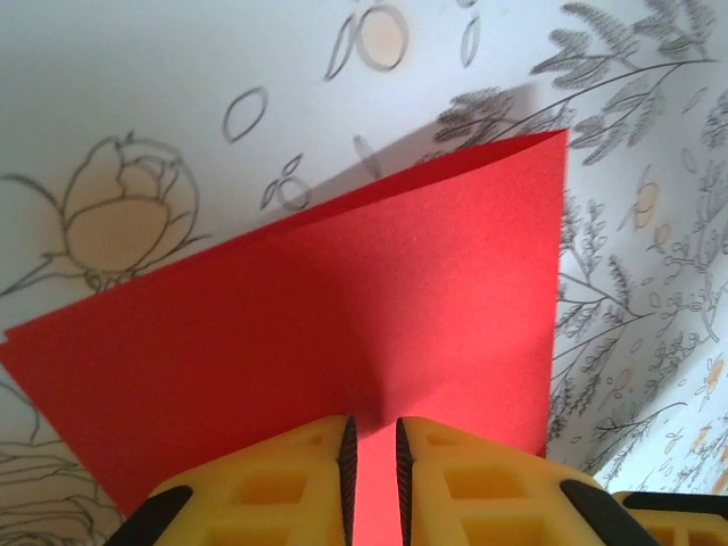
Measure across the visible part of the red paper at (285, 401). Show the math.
True span ~ 10.3 cm
Opposite edges: (97, 477), (553, 295)
Apparent span = sqrt((553 - 97)**2 + (477 - 295)**2) = 491 px
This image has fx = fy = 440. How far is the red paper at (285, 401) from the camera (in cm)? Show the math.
Depth = focal length * true span / apparent span = 440 * 10.3 / 491 = 9.2 cm
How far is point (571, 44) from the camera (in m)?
0.093
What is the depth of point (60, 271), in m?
0.057
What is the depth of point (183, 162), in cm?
6.1
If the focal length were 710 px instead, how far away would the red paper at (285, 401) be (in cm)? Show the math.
Depth = focal length * true span / apparent span = 710 * 10.3 / 491 = 14.9 cm
